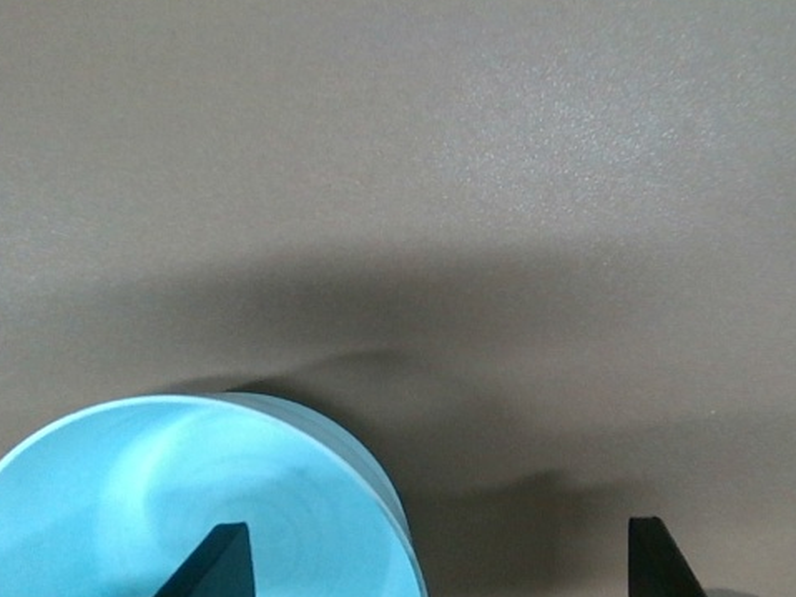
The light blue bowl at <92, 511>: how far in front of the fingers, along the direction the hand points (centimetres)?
Around 2 centimetres to go.

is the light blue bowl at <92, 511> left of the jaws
yes

